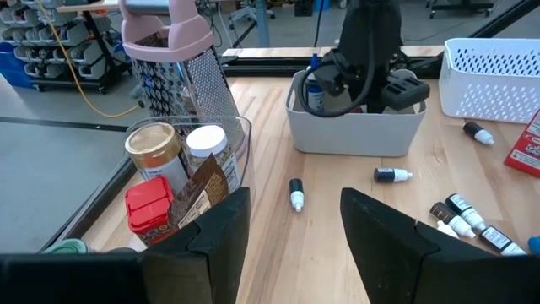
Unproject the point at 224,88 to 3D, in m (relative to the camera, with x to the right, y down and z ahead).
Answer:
(-0.069, -0.095, 0.393)

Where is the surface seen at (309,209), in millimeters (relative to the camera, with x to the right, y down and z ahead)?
(48, 71, 359)

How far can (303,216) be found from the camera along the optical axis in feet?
1.150

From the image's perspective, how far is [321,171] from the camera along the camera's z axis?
408mm

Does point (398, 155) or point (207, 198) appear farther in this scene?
point (398, 155)

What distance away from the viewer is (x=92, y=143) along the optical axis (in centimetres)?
202.3

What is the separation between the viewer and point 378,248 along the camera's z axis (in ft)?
0.250

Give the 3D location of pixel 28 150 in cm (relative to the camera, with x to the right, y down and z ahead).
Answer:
(-183.8, -2.8, 203.5)

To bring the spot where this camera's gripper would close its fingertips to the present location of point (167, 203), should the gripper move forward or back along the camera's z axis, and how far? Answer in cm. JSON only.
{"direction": "forward", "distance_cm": 17.0}

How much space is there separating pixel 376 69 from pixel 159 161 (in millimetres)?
276

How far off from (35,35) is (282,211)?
10.087ft

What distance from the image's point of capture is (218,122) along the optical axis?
388mm

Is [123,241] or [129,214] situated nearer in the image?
[129,214]

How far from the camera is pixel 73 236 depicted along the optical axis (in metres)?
0.355

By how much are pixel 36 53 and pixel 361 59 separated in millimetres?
3315

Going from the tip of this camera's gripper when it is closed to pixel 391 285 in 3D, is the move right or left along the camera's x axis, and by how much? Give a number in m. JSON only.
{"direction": "right", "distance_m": 0.021}

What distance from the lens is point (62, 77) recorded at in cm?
263.6

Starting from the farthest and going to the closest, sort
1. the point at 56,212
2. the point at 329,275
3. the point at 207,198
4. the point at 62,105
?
the point at 62,105, the point at 56,212, the point at 329,275, the point at 207,198

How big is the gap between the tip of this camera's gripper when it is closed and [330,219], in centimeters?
25.0

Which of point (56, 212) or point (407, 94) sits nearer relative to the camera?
point (407, 94)

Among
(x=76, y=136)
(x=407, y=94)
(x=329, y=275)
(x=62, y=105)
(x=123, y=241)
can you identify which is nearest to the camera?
(x=329, y=275)

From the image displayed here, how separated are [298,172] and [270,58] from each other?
39.9 cm

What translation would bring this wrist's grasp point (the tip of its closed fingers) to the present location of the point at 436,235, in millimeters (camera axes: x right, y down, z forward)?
(30, 1, -44)

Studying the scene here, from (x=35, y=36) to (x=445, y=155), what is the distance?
10.485 ft

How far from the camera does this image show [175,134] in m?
0.323

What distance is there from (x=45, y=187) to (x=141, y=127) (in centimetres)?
190.1

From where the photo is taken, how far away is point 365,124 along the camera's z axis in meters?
0.361
